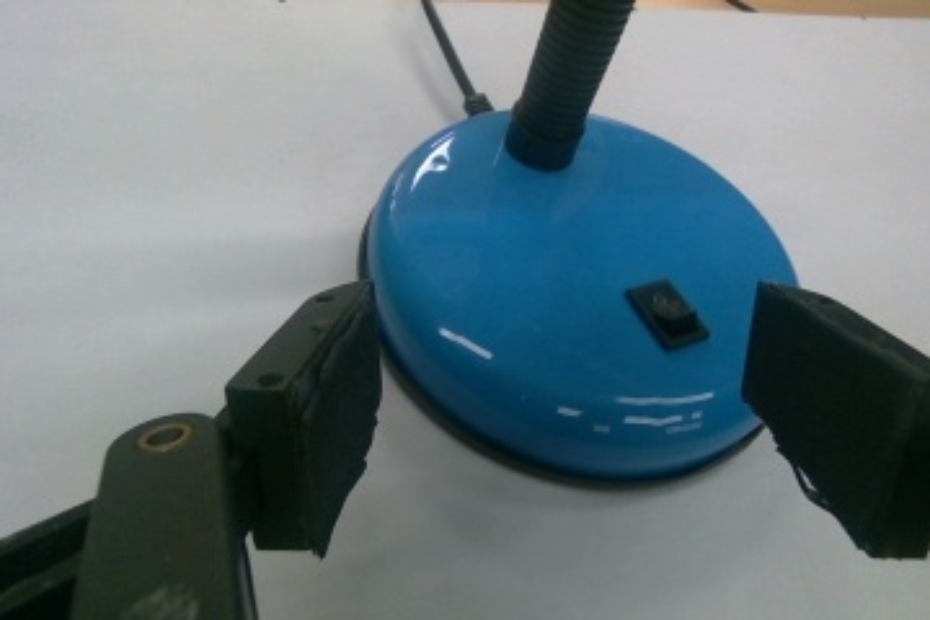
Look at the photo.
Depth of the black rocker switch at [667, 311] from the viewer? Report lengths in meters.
The camera is 0.150 m from the black rocker switch at [667, 311].

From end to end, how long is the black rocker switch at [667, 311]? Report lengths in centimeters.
Somewhere around 2.0 cm.

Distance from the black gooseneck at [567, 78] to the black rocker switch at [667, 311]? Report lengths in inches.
~2.9 in

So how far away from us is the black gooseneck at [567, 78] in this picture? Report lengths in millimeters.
It's 163 mm away.

